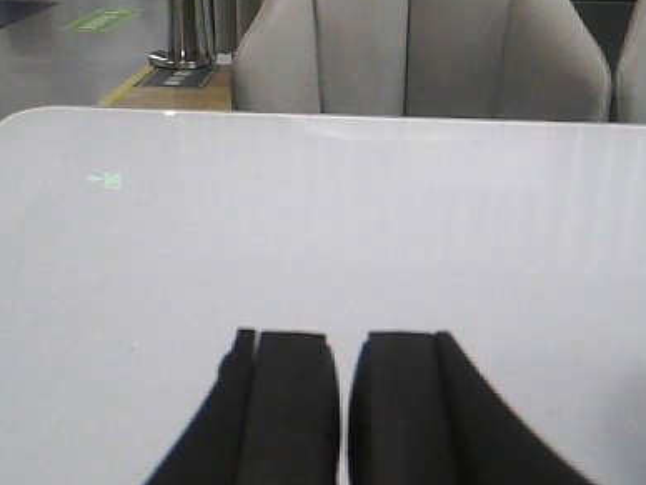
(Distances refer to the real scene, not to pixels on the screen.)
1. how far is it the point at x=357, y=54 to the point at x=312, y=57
roughly 2.6 in
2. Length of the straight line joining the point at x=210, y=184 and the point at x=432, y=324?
roughly 10.7 in
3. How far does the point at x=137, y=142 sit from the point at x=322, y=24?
roughly 16.4 in
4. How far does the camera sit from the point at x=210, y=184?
roughly 27.4 in
